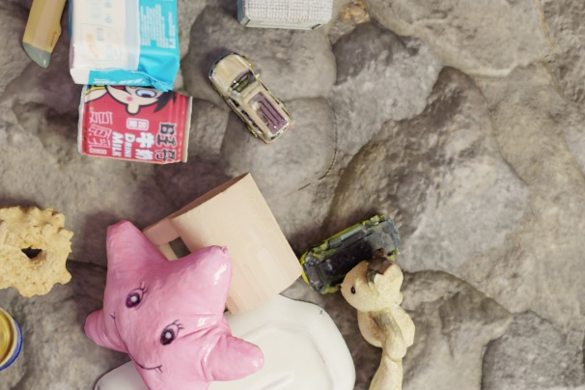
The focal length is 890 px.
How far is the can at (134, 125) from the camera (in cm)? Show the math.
Endpoints: (78, 125), (190, 125)
Real size ≈ 9.9 cm
Size in the image = 190 − 78 = 112 px
Depth = focal length × real size / size in the image = 890 × 9.9 / 112 = 78.7 cm
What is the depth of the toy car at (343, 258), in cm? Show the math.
Endpoints: (305, 280), (397, 227)
Real size ≈ 10.3 cm
Size in the image = √((397 − 305)² + (280 − 227)²) = 106 px
Depth = focal length × real size / size in the image = 890 × 10.3 / 106 = 86.5 cm
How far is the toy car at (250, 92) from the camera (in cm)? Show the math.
Endpoints: (219, 57), (282, 135)
Real size ≈ 9.2 cm
Size in the image = √((282 − 219)² + (135 − 57)²) = 100 px
Depth = focal length × real size / size in the image = 890 × 9.2 / 100 = 81.9 cm
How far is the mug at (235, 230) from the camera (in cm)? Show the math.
Endpoints: (196, 198), (258, 306)
Real size ≈ 11.4 cm
Size in the image = √((258 − 196)² + (306 − 198)²) = 125 px
Depth = focal length × real size / size in the image = 890 × 11.4 / 125 = 81.2 cm
